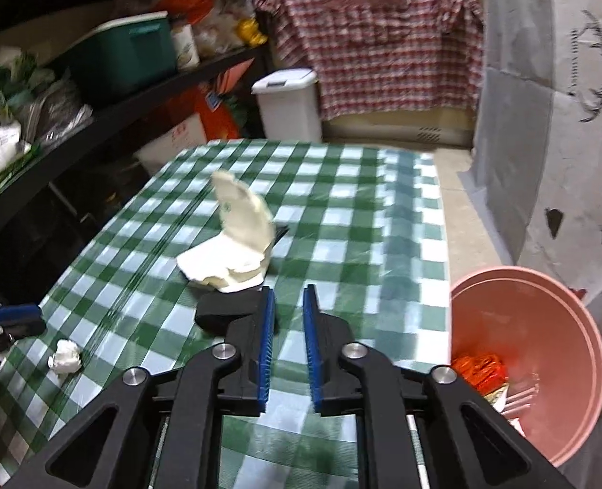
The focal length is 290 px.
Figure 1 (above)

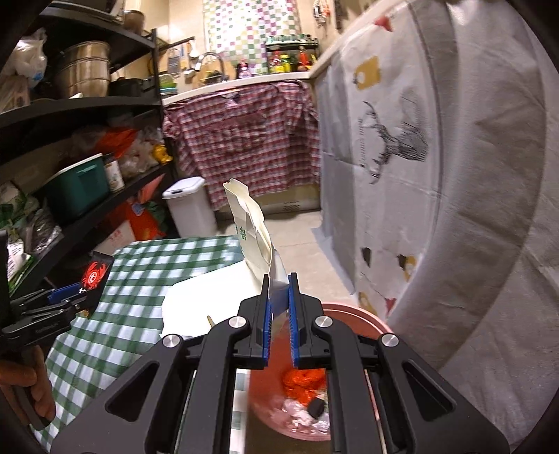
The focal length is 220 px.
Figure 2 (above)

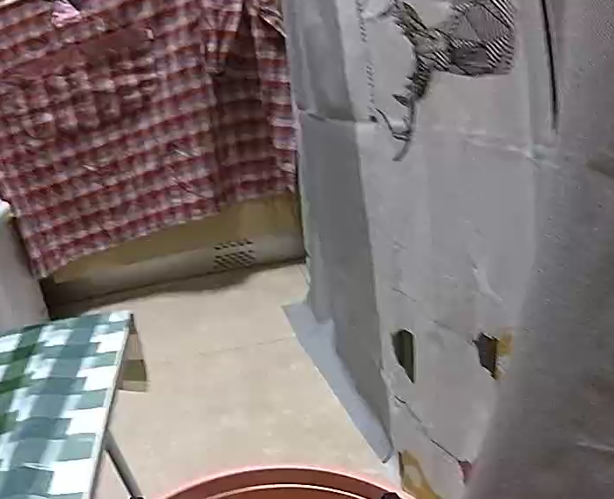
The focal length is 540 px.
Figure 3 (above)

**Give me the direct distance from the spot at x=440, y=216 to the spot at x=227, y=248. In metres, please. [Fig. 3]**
Around 0.926 meters.

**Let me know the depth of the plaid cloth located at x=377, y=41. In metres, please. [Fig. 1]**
Around 0.833 meters.

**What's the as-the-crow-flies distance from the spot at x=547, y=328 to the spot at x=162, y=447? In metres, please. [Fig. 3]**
Around 0.713 meters.

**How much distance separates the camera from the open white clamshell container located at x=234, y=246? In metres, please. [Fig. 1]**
Around 0.325 meters.

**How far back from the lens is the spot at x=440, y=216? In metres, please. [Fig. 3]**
Around 0.414 meters.

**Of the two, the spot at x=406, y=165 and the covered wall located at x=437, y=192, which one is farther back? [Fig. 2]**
The spot at x=406, y=165.

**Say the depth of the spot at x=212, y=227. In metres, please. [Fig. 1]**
Around 0.360 meters.

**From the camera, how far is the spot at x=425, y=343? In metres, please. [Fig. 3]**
Around 0.490 meters.

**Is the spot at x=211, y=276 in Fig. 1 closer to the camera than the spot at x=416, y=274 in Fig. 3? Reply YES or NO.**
YES.

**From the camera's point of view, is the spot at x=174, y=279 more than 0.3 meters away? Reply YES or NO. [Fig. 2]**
YES.

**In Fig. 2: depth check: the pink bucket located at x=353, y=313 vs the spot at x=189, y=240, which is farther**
The spot at x=189, y=240.

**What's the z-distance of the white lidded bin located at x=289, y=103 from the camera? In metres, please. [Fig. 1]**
Around 0.874 meters.

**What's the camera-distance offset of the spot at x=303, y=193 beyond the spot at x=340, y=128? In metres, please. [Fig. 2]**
Around 0.687 meters.

